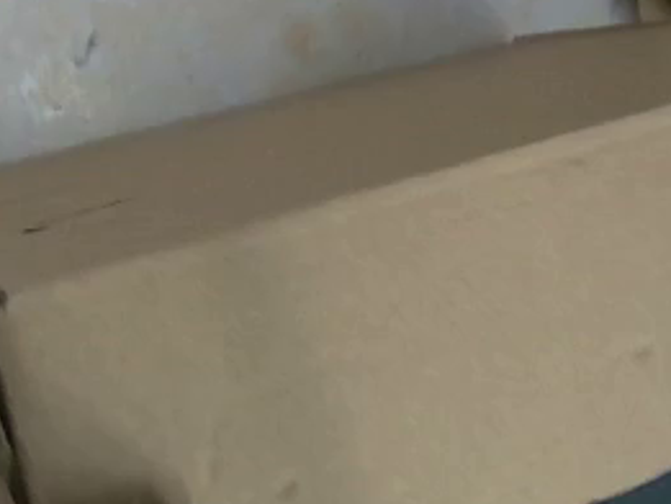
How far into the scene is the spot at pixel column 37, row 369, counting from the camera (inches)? 5.3in
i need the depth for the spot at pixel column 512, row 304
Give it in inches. 6.9in
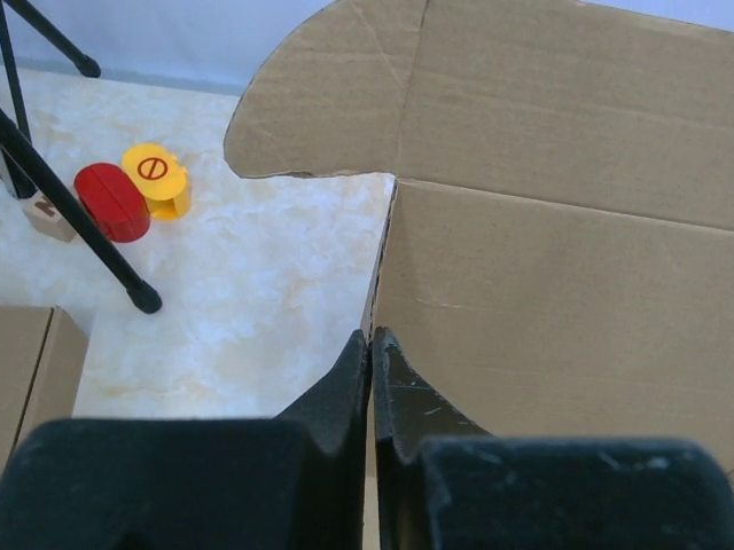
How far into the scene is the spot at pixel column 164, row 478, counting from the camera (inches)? 1.3in
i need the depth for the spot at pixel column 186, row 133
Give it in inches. 18.9in
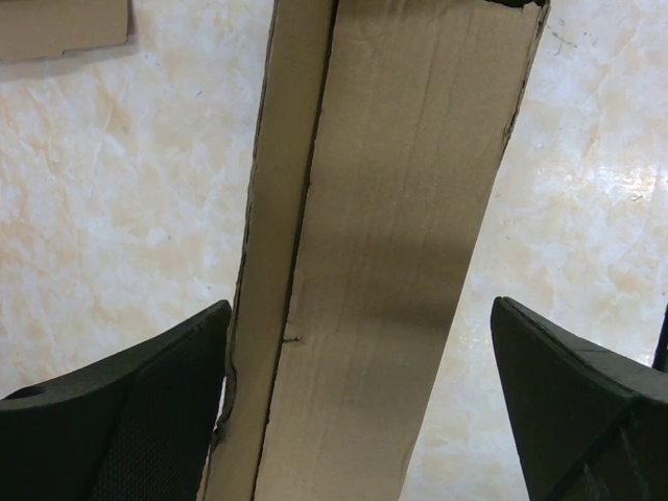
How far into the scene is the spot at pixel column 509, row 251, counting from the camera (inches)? 12.4in
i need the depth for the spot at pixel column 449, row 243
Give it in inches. 5.9in
